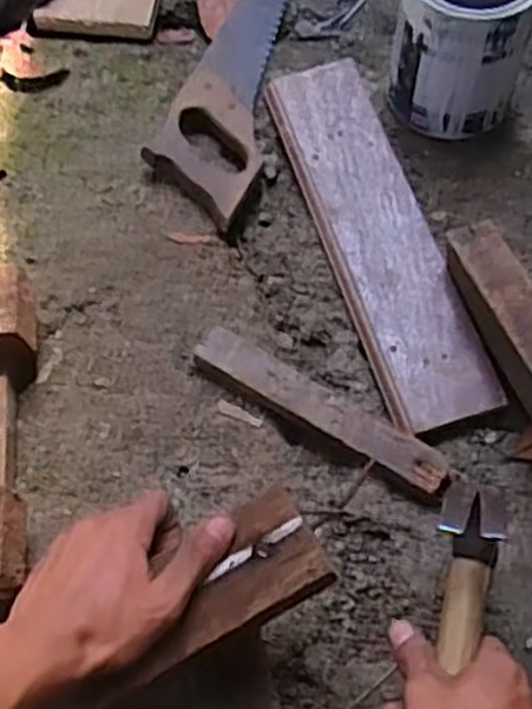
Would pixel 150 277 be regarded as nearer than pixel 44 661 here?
No

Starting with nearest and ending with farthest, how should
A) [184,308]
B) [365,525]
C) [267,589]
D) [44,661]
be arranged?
[44,661]
[267,589]
[365,525]
[184,308]

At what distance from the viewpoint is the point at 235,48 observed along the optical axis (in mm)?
795

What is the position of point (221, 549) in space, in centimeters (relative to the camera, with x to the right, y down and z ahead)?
(-2.5, 11.0, 47.3)

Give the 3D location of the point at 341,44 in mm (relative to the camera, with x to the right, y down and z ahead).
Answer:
(71, -292, 825)

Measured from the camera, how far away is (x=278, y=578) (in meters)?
0.467

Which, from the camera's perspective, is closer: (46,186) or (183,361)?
(183,361)

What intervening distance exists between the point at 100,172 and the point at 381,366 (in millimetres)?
301

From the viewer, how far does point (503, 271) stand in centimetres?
62.8

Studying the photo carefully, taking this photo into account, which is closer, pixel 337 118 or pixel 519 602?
pixel 519 602

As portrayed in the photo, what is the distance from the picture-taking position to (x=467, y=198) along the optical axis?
2.393 ft

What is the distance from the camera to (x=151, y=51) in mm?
818

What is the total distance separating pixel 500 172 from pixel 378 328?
187mm

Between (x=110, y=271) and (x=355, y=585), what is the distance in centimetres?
32.0

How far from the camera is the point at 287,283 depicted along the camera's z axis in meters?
0.711

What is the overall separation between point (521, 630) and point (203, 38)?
600 mm

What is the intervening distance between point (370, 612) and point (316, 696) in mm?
70

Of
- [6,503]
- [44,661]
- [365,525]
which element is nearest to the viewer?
[44,661]

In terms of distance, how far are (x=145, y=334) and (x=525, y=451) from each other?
30.7 cm

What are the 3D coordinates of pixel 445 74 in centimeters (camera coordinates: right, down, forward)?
(14.3, -22.2, 69.6)

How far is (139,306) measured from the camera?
69.2 cm

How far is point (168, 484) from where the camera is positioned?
62.7 centimetres

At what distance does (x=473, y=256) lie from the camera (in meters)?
0.640
